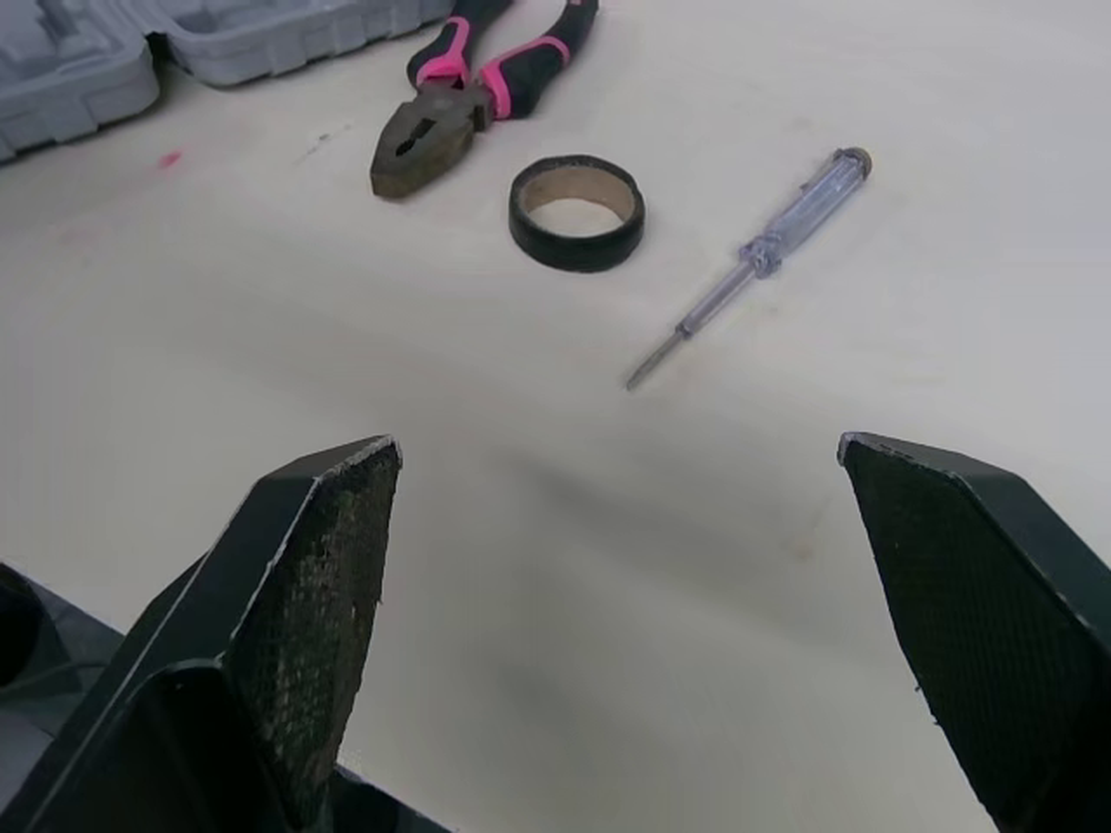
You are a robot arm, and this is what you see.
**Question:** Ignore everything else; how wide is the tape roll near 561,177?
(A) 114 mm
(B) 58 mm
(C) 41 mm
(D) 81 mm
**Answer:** C

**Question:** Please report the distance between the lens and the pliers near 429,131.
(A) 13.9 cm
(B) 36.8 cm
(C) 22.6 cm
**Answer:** C

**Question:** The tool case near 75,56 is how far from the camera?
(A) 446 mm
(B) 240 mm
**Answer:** B

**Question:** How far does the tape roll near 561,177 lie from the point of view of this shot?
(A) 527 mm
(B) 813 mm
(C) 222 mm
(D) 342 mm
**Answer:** C

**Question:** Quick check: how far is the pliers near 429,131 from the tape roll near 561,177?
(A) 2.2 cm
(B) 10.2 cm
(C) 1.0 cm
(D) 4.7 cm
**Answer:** D

